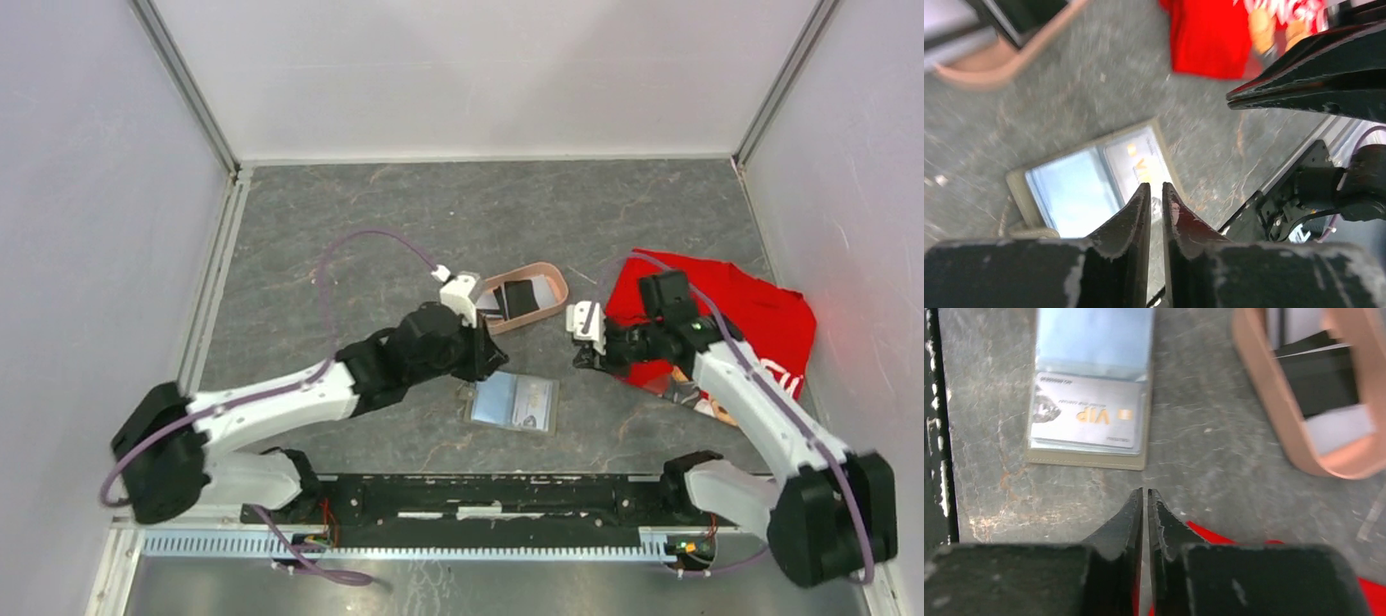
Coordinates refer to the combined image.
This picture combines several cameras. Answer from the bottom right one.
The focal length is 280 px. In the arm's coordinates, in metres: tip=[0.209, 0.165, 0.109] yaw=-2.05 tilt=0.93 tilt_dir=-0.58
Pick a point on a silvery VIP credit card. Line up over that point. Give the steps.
Silvery VIP credit card: pixel (1086, 417)
Going straight down, the gripper lands at: (1130, 486)
Gap right in the image ≈ -0.039 m
Gap up in the image ≈ 0.058 m
Image right, in the arm's axes = (cos(yaw), sin(yaw)) = (cos(-2.05), sin(-2.05)) = (-0.461, -0.887)
Image up, in the arm's axes = (-sin(yaw), cos(yaw)) = (0.887, -0.461)
Move = gap right × image right + gap up × image up = -0.039 × (-0.461, -0.887) + 0.058 × (0.887, -0.461) = (0.069, 0.008) m
Goal = tip + move = (0.209, 0.165) + (0.069, 0.008) = (0.278, 0.173) m
Distance to move = √(0.069² + 0.008²) = 0.069 m
Lined up already (within 0.02 m)? 0.069 ≥ 0.02, so no
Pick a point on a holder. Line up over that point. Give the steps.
Holder: pixel (1089, 459)
Going straight down, the gripper lands at: (1130, 486)
Gap right in the image ≈ -0.037 m
Gap up in the image ≈ 0.024 m
Image right, in the arm's axes = (cos(yaw), sin(yaw)) = (cos(-2.05), sin(-2.05)) = (-0.461, -0.887)
Image up, in the arm's axes = (-sin(yaw), cos(yaw)) = (0.887, -0.461)
Move = gap right × image right + gap up × image up = -0.037 × (-0.461, -0.887) + 0.024 × (0.887, -0.461) = (0.038, 0.022) m
Goal = tip + move = (0.209, 0.165) + (0.038, 0.022) = (0.247, 0.187) m
Distance to move = √(0.038² + 0.022²) = 0.044 m
Lined up already (within 0.02 m)? 0.044 ≥ 0.02, so no
